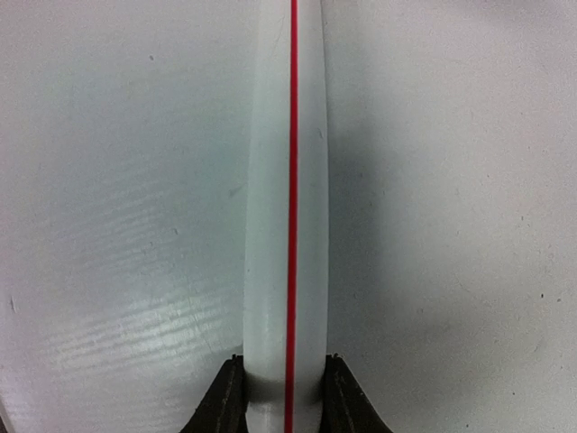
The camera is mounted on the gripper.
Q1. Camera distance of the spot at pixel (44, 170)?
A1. About 10.3 cm from the camera.

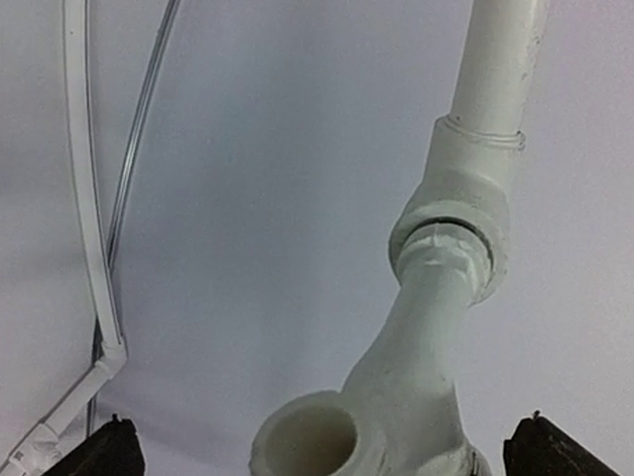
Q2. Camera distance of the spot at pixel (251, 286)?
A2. About 61.6 cm from the camera.

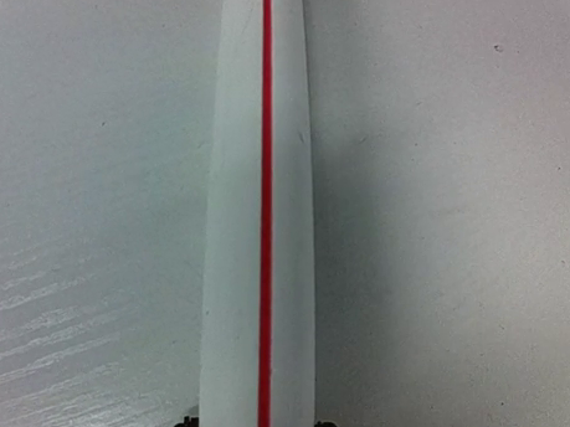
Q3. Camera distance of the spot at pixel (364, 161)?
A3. About 12.0 cm from the camera.

